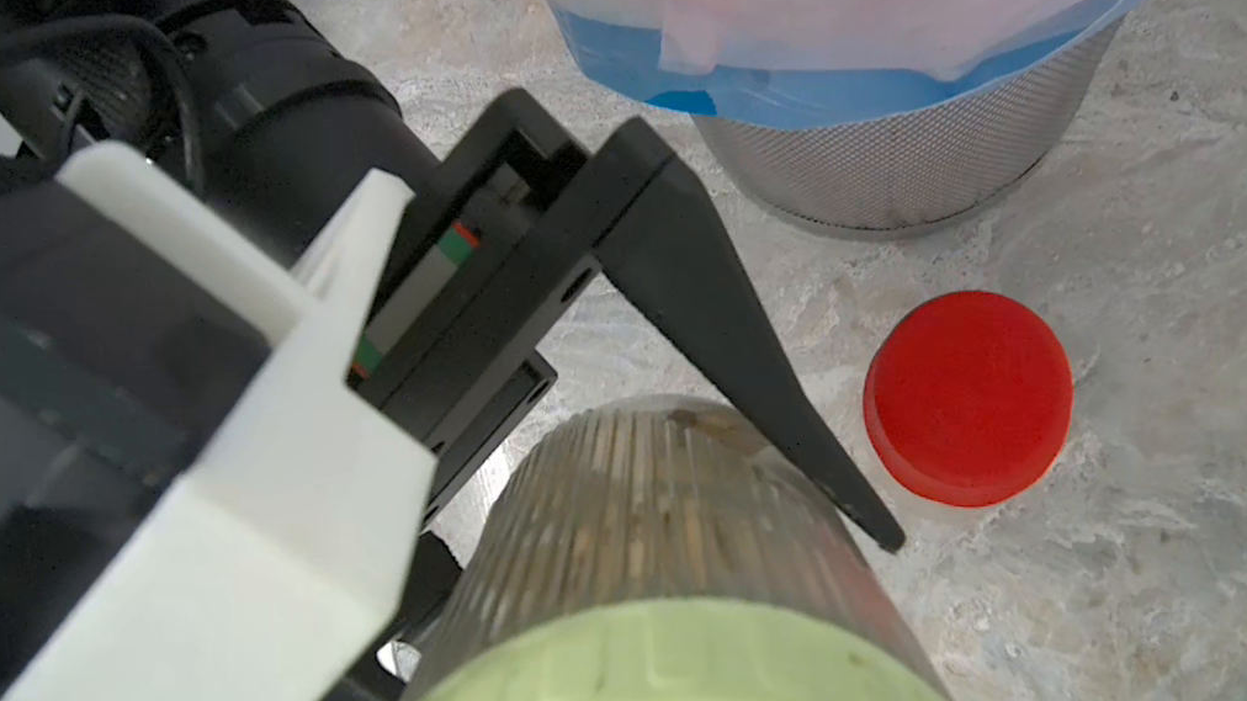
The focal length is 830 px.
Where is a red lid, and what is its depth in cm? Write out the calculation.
Pixel: (971, 392)
Edges: (893, 478), (1046, 324)
Apparent size = sqrt((1046 - 893)^2 + (478 - 324)^2) = 217 px
Physical size: about 7.2 cm
Depth = focal length * physical size / apparent size = 830 * 7.2 / 217 = 27.5 cm
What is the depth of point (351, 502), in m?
0.078
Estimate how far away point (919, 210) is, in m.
0.395
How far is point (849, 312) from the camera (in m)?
0.431
